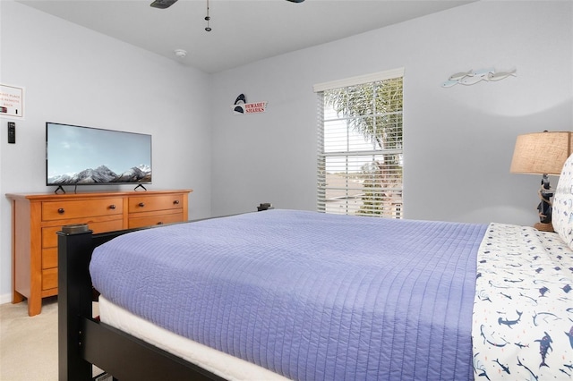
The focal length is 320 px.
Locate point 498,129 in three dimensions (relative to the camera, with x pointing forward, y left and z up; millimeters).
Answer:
(2666, -1779, 515)

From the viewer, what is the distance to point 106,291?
1.22 m

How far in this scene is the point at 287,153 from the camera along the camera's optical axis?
12.7 ft

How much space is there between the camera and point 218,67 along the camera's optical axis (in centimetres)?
432

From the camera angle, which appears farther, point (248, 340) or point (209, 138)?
point (209, 138)

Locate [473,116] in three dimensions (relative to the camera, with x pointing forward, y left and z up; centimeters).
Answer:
(277, -163, 64)

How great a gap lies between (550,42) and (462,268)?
264 cm

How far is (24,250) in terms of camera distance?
8.25 ft

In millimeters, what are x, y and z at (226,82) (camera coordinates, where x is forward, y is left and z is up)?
(4434, 844, 1507)

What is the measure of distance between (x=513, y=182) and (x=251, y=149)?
2.86 metres

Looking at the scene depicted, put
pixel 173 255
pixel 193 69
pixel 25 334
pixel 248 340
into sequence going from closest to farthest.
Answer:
1. pixel 248 340
2. pixel 173 255
3. pixel 25 334
4. pixel 193 69

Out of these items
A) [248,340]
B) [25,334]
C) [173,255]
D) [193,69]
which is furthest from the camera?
[193,69]

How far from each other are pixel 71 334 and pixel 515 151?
274cm

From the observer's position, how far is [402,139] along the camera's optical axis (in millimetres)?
3164

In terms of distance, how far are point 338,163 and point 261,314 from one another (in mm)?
2894

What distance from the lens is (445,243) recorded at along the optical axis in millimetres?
1217

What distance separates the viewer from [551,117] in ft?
8.08

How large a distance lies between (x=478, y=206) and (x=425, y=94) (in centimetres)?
113

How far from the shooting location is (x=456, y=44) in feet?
9.31

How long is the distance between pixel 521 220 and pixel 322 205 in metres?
1.86

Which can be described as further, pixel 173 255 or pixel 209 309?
pixel 173 255

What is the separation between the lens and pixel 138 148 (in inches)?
134

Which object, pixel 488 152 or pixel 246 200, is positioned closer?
pixel 488 152
